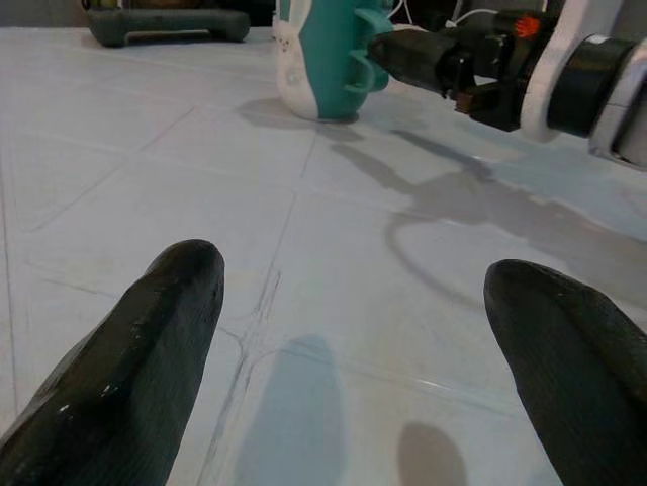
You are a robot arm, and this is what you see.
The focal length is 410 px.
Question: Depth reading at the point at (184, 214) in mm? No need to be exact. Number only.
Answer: 210

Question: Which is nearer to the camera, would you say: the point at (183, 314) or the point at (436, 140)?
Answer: point at (183, 314)

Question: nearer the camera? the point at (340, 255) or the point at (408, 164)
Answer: point at (340, 255)

